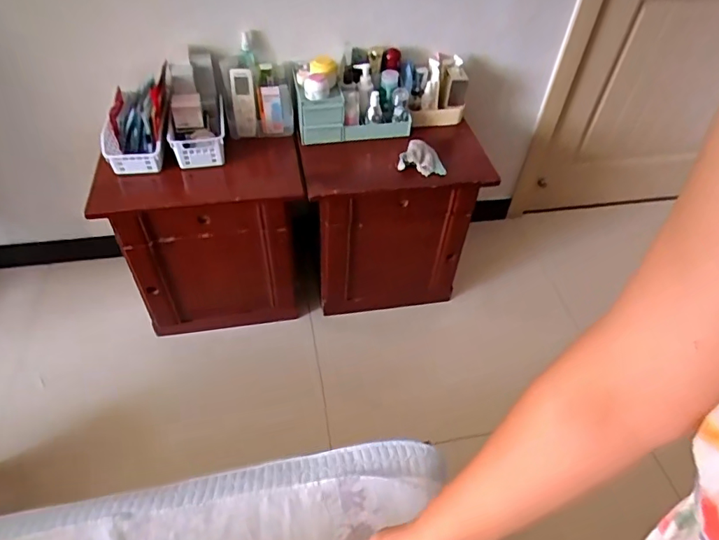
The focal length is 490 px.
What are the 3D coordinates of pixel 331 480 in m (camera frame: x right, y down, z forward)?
(-0.043, 0.321, 0.751)

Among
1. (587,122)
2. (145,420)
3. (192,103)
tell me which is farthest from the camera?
(587,122)

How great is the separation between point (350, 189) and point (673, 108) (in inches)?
44.64

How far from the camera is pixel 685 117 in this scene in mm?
1561

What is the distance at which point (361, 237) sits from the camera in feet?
4.04

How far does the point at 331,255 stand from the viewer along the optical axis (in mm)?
1249

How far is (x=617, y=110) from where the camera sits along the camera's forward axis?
1.50 metres

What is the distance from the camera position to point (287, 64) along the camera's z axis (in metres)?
1.18

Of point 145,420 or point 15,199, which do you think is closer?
point 145,420

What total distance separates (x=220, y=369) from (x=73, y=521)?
0.79 metres

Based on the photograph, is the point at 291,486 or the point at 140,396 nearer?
the point at 291,486

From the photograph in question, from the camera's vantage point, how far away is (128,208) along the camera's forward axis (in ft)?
3.41

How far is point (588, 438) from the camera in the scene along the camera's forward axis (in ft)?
1.24

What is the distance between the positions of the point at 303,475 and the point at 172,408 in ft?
2.61

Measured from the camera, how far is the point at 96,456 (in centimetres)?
127.5

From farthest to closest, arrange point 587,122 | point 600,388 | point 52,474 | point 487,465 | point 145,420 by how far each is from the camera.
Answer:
1. point 587,122
2. point 145,420
3. point 52,474
4. point 487,465
5. point 600,388

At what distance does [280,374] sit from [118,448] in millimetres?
482

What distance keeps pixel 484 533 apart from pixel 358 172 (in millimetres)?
838

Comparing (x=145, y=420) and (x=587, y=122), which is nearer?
(x=145, y=420)

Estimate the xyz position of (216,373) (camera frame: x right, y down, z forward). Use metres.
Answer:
(-0.434, 0.315, 1.491)

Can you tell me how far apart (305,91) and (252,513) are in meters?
0.87

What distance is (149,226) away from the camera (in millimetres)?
1090

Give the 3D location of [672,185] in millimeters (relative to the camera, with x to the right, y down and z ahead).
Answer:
(1097, -298, 1720)
